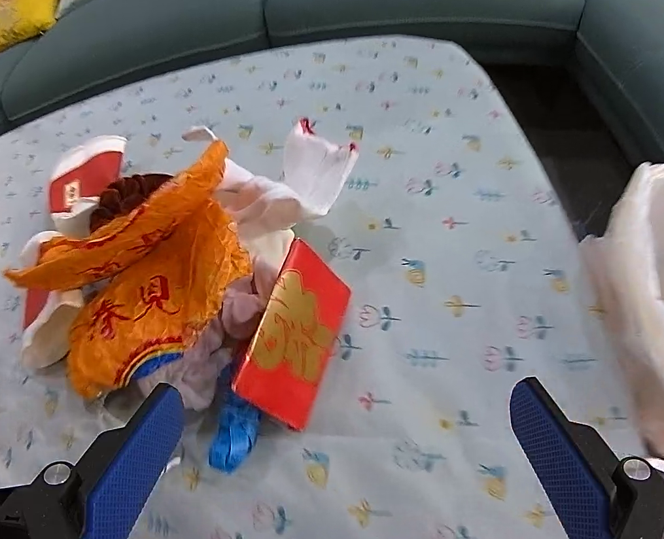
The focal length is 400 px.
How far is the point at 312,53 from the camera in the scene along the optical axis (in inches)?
15.91

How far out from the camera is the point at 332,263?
26.5 centimetres

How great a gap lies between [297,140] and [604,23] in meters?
0.793

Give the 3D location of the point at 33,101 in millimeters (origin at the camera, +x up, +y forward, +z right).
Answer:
(397, 708, -713)

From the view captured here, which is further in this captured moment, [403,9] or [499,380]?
[403,9]

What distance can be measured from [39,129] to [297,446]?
510 mm

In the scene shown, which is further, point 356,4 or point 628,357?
point 356,4

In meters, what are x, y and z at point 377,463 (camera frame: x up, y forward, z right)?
(-0.104, 0.199, 0.023)

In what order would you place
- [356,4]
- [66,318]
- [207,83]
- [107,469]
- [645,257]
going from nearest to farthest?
[107,469] < [645,257] < [66,318] < [207,83] < [356,4]

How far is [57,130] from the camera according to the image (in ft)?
1.321

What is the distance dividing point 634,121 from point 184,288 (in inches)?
30.26

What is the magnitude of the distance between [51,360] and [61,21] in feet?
3.502

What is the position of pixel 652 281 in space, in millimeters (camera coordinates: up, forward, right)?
(-7, 186, 189)

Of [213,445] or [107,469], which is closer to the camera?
[107,469]

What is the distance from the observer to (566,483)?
0.233ft

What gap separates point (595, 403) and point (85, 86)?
0.998 metres

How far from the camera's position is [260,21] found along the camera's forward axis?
0.685 metres

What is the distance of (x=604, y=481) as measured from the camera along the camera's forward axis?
60mm

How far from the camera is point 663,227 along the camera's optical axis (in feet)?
0.969

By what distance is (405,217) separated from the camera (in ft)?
0.912

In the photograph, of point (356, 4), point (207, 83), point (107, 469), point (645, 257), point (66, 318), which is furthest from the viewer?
point (356, 4)

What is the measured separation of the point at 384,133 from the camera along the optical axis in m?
0.322

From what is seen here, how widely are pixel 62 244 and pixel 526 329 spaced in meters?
0.297
